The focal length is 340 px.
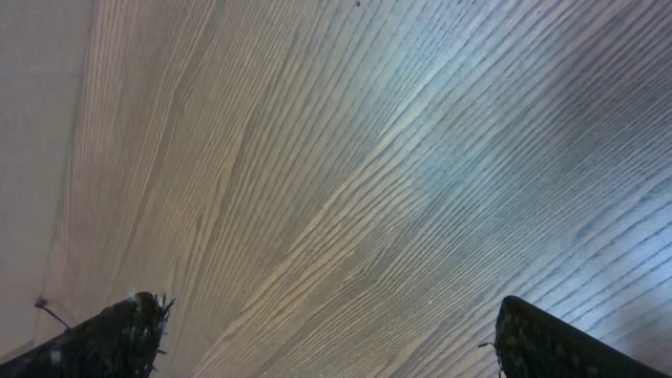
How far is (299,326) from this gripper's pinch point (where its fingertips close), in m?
0.357

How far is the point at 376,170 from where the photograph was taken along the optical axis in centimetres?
31.4

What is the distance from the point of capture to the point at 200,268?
47.2cm

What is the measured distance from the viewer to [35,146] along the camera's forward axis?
1.685 ft

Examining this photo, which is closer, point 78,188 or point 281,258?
point 281,258

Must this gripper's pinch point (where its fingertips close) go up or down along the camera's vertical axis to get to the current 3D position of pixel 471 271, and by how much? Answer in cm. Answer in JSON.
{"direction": "down", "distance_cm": 4.0}

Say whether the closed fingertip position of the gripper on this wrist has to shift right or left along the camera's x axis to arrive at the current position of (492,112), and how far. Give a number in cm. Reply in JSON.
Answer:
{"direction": "right", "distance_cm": 12.2}

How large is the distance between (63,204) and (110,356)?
0.665 meters

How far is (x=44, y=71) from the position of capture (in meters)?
0.450

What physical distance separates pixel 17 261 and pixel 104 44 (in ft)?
1.676

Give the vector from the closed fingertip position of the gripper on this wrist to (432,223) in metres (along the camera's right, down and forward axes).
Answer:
(0.089, -0.003, 0.211)

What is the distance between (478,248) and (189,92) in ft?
1.122

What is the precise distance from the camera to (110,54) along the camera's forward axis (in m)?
0.422

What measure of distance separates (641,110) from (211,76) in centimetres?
36.7

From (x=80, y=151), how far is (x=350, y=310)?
0.469 meters

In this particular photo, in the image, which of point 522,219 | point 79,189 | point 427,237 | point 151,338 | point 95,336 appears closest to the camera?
point 95,336

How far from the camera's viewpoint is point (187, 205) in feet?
1.454

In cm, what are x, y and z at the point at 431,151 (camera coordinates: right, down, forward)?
(8.3, -3.0, 28.7)

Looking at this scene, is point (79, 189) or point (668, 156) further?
point (79, 189)

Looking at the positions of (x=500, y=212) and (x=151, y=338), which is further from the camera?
(x=500, y=212)

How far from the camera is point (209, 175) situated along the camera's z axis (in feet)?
1.344

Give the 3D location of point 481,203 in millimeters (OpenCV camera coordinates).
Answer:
(123, 13, 282)

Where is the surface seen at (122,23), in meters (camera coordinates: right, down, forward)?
(-0.248, -0.193, 0.398)

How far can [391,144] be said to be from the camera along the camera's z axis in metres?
0.300

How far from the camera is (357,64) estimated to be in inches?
11.49

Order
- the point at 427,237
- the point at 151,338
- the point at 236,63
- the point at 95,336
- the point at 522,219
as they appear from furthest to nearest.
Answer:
1. the point at 236,63
2. the point at 427,237
3. the point at 522,219
4. the point at 151,338
5. the point at 95,336

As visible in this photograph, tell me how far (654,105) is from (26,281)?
100.2 centimetres
